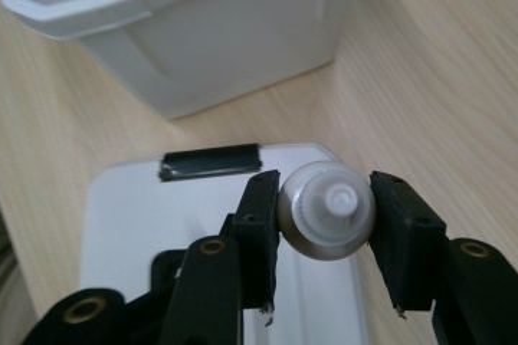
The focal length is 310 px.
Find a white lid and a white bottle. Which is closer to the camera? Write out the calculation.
White lid: at (65, 19), depth ≈ 12.8 cm
White bottle: at (325, 210), depth ≈ 8.6 cm
Comparison: 8.6 < 12.8
Closer to the camera: white bottle
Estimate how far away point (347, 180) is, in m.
0.089
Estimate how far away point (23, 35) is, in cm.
27.4
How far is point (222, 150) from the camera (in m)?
0.216
